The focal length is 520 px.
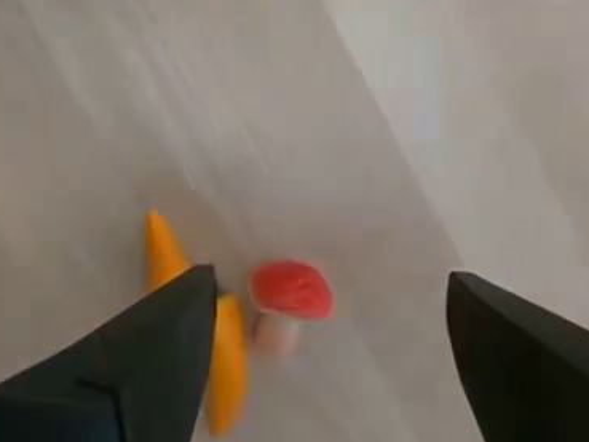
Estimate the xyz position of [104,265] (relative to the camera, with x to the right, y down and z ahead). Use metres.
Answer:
(-0.067, 0.016, 0.183)

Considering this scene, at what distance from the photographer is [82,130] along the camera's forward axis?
0.585ft

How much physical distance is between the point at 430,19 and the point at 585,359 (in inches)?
6.08

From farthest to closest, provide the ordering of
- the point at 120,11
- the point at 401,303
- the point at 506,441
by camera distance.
the point at 401,303, the point at 120,11, the point at 506,441

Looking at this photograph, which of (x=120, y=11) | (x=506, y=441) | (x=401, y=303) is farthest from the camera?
(x=401, y=303)

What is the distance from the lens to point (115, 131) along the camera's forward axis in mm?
180

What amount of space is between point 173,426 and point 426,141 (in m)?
0.148

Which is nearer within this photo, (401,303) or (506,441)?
(506,441)

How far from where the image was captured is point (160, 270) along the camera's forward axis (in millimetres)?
177

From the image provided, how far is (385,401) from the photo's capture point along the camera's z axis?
0.658ft

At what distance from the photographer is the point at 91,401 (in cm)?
5.6

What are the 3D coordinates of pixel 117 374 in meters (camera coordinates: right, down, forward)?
(-0.021, 0.018, 0.063)

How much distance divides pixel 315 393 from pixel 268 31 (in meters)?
0.134

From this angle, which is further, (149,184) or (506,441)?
(149,184)

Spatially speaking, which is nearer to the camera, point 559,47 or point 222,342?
point 222,342

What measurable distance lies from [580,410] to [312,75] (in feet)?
0.479

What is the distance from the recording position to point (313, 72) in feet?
0.615

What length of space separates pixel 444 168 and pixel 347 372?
0.280ft

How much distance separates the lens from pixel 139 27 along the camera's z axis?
0.178 m

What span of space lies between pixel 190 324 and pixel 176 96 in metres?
0.117

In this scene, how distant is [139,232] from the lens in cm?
18.4

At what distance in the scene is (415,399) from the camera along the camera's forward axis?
0.202 meters

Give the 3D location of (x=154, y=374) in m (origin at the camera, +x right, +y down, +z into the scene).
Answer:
(-0.019, 0.020, 0.070)
